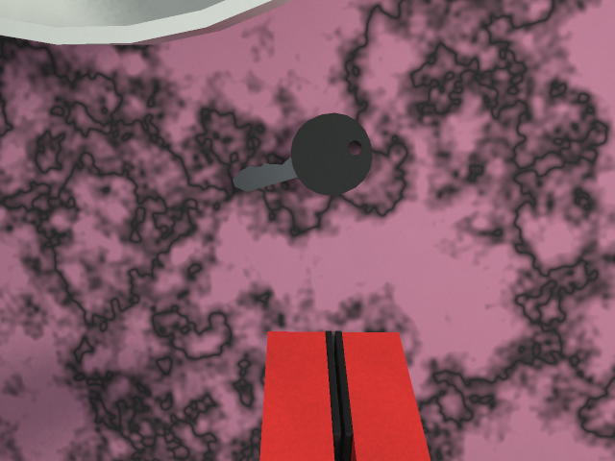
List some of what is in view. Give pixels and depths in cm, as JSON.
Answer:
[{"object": "key", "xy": [318, 158], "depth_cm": 16.1}]

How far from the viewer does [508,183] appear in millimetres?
161

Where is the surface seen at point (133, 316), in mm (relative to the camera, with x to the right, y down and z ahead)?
(-54, 27, 175)

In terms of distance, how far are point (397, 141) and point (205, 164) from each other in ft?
0.186

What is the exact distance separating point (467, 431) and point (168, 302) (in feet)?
0.325

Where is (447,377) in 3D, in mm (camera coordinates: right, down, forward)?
(42, 44, 170)

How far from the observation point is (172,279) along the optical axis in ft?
0.566

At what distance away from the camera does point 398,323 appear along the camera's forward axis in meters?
0.169

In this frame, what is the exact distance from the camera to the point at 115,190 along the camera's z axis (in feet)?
0.558

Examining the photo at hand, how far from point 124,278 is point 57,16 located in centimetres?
8.0

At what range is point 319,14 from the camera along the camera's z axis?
159mm

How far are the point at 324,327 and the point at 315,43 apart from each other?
0.083 m

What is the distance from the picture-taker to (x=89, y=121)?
16.8cm

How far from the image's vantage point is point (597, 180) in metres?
0.159

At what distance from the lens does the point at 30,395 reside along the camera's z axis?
0.595 ft
